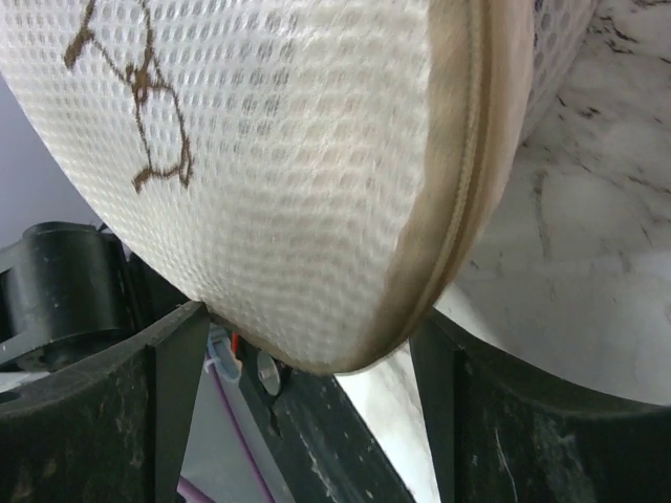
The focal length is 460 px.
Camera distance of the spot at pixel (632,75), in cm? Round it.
about 11 centimetres
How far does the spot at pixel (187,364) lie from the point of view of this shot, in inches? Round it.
about 5 inches
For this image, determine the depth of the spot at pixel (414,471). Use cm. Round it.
about 20 centimetres
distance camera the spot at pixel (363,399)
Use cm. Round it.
about 23 centimetres
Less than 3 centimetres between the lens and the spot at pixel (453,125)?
no
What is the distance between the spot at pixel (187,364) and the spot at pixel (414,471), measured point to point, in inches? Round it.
about 5 inches
